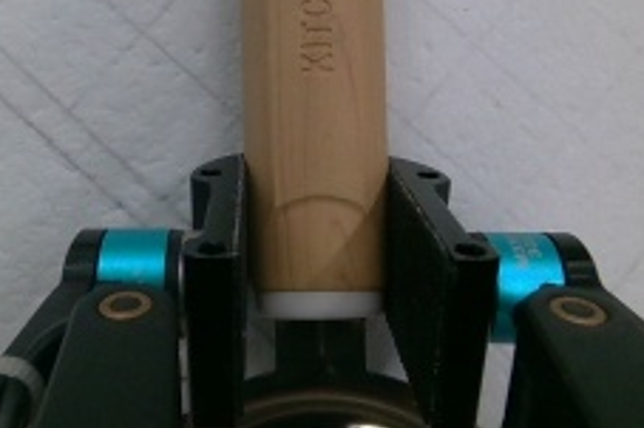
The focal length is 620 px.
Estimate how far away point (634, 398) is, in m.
0.054
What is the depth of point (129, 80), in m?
0.112
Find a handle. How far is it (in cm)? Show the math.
Pixel: (316, 143)
Edges: (246, 80), (385, 77)
Span in the image = √((385 − 246)² + (80 − 77)²) = 139 px
Actual span ≈ 2.0 cm
Depth = focal length × actual span ÷ span in the image = 620 × 2.0 ÷ 139 = 8.9 cm
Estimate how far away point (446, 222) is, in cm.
7.4
